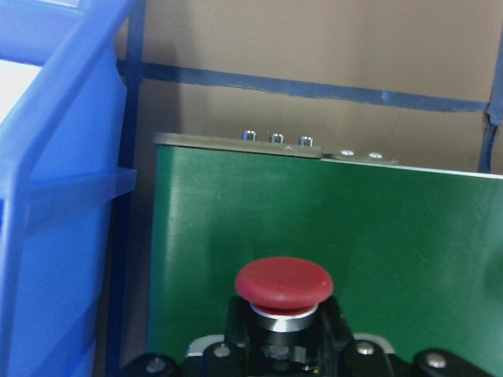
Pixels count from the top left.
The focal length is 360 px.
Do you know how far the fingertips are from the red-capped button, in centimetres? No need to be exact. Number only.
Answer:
4
